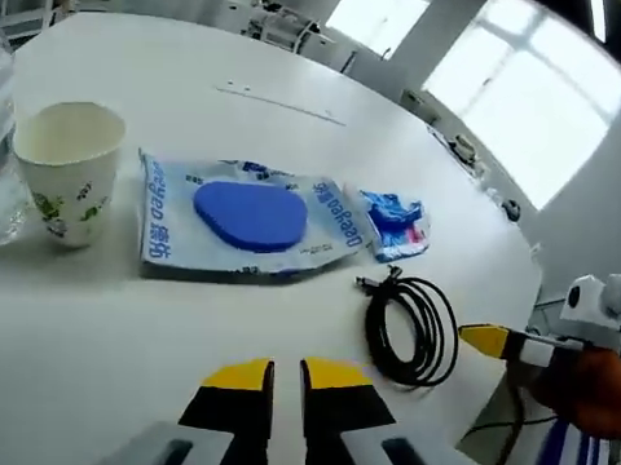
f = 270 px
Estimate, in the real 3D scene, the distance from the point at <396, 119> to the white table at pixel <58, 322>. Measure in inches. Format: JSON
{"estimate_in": 43.0}
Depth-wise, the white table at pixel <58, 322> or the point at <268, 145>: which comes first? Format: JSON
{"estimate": "white table at pixel <58, 322>"}
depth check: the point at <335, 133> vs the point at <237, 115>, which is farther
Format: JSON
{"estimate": "point at <335, 133>"}
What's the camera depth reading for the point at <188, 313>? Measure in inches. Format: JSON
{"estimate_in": 6.2}
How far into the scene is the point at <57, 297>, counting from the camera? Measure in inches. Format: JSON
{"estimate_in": 4.3}
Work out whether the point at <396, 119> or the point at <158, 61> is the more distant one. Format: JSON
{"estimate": "point at <396, 119>"}
